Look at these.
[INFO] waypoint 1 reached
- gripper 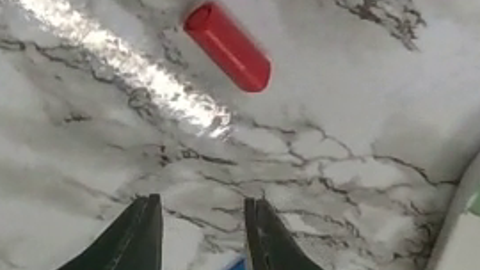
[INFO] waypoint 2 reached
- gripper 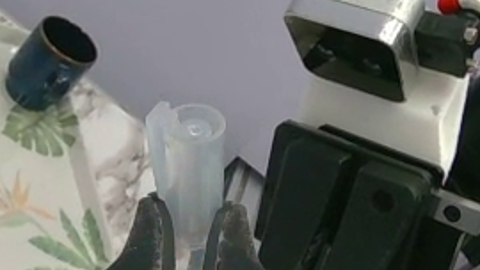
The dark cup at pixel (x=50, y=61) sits 25.5 inches from the camera.
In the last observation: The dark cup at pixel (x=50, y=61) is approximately 2.3 inches in width.
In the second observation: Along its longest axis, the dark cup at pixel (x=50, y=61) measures 3.8 inches.
